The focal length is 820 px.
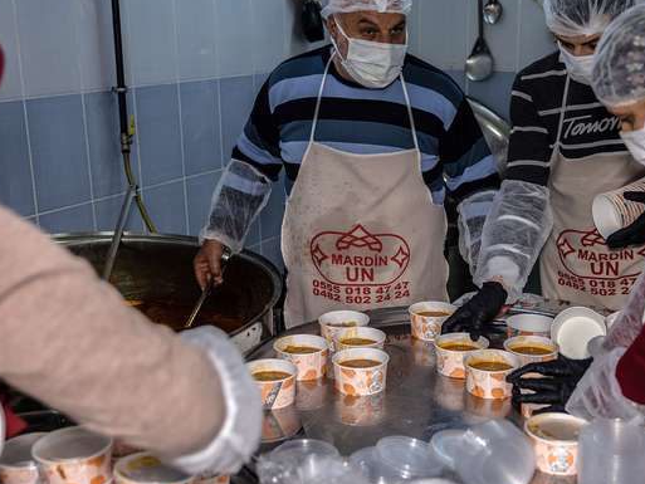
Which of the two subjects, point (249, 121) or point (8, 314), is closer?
point (8, 314)

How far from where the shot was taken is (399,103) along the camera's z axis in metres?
2.40

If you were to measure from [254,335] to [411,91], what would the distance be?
1.02m

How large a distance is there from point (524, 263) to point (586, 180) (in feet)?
1.39

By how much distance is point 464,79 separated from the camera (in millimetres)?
3730

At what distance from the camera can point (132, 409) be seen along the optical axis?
822mm

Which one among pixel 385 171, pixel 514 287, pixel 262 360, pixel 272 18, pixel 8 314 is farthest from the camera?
pixel 272 18

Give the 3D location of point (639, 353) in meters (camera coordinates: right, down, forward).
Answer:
(0.51, 0.18, 1.29)

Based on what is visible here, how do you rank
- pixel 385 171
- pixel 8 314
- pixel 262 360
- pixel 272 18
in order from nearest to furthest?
1. pixel 8 314
2. pixel 262 360
3. pixel 385 171
4. pixel 272 18

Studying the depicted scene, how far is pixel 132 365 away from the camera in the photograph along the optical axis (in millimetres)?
812

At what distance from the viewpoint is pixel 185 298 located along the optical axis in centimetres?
233

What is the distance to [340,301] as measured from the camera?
2.45 m

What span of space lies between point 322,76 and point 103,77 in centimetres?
80

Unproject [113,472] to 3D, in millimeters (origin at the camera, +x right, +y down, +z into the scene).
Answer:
(-307, 339, 1232)

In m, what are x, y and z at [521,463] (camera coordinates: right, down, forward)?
(0.32, 0.36, 1.33)

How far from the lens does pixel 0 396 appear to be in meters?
1.19

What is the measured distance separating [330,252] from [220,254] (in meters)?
0.36

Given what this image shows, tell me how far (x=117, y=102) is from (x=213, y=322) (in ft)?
3.37

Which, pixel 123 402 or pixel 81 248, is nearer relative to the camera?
pixel 123 402

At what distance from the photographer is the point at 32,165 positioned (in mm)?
2547

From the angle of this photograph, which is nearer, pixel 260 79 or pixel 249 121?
pixel 249 121

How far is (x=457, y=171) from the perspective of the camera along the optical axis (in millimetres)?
2452

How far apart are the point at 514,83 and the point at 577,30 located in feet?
1.13
